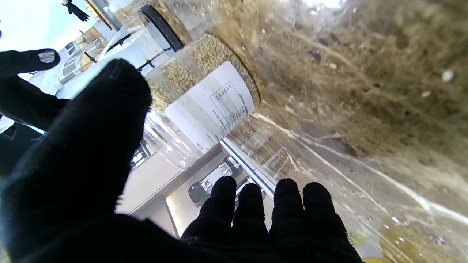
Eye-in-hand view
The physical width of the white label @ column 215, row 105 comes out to 59 millimetres.
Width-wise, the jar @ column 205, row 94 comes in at 83 millimetres.
